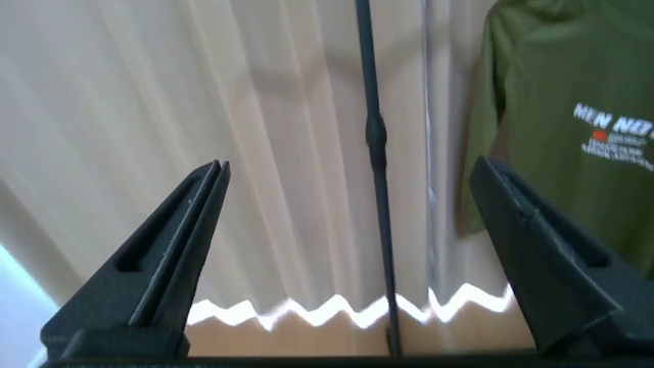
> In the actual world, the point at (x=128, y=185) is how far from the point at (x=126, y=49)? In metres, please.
They're about 0.382 meters apart.
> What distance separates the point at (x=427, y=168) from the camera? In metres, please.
The point at (x=427, y=168) sits about 0.781 meters away.
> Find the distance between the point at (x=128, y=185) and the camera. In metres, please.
The depth is 0.912 meters.
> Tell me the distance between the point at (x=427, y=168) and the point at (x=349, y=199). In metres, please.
Just about 0.208 meters.
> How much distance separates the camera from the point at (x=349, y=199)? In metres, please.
0.856 meters from the camera.
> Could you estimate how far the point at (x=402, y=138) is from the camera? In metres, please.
I'd say 0.754 meters.
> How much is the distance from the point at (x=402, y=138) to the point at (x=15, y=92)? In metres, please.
Looks like 0.920 meters.
